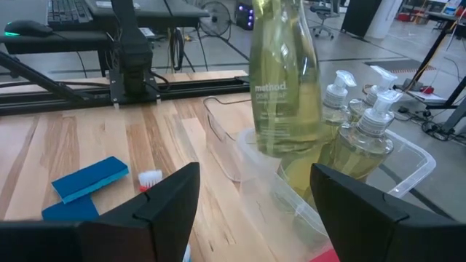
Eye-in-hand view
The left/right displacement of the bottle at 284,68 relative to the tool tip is 0.045 m to the right.
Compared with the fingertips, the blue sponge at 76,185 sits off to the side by 0.266 m to the left.
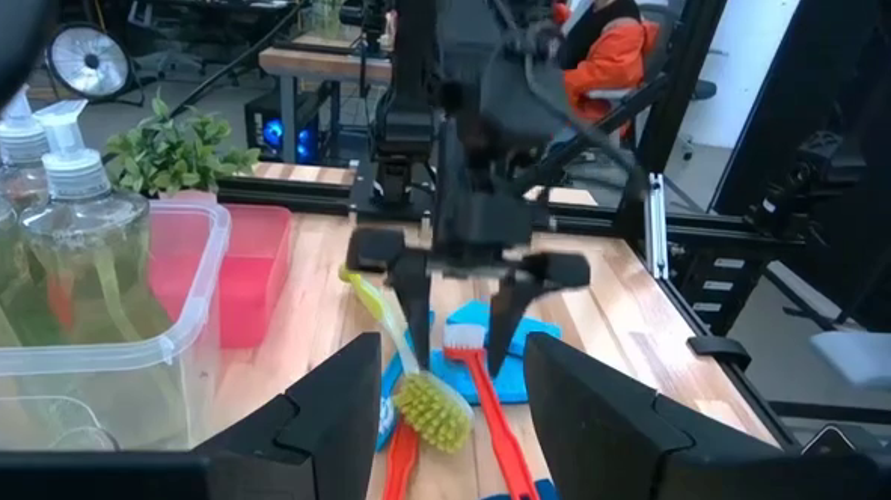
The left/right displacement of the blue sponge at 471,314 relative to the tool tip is 0.046 m to the right.
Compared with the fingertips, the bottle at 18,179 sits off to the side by 0.233 m to the left.
